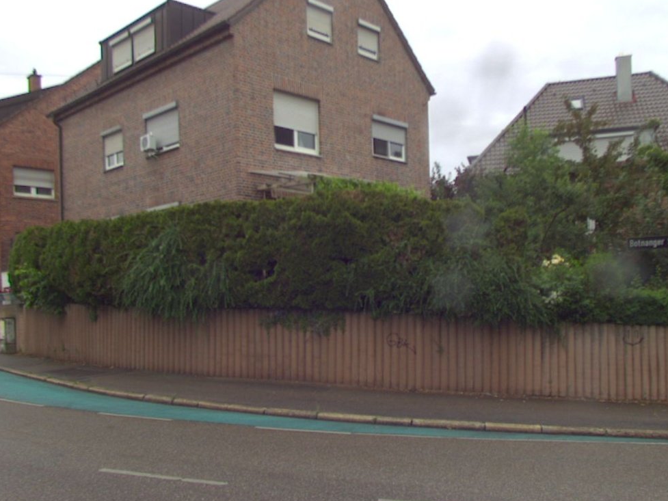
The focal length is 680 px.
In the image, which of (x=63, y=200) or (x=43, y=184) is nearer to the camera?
(x=63, y=200)

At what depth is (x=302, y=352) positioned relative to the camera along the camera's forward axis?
1502cm

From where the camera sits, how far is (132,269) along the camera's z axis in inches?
645

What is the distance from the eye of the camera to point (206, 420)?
10819mm

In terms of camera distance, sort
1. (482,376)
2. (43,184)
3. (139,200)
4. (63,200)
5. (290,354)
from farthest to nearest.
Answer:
(43,184) → (63,200) → (139,200) → (290,354) → (482,376)

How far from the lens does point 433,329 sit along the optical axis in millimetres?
14389

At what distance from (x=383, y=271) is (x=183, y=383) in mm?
5140

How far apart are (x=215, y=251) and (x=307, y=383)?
353 centimetres

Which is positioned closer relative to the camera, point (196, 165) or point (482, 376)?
point (482, 376)

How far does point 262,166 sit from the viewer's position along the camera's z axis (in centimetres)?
1876

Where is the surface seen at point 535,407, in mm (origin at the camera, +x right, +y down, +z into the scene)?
(3703, 2819, 12406)

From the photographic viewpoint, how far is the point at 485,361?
559 inches

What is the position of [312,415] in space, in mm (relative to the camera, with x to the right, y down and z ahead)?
(-347, 2651, 11092)

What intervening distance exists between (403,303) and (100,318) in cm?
861

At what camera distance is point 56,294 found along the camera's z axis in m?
19.3

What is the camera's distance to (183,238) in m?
15.5

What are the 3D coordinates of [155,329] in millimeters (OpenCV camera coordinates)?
(-4413, 1909, 16722)

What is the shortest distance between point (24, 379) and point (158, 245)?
16.2 feet

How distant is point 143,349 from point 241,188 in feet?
15.7

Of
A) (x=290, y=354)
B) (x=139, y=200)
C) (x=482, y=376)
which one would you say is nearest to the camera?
(x=482, y=376)

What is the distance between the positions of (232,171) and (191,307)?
4360 millimetres

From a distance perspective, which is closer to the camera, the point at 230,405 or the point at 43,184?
the point at 230,405

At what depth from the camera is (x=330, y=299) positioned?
575 inches
